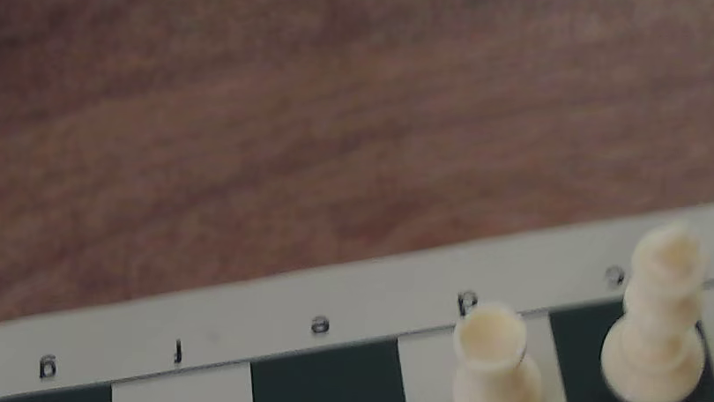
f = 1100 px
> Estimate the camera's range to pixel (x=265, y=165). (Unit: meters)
0.308
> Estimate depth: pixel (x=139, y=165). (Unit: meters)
0.317
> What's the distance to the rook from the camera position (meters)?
0.228
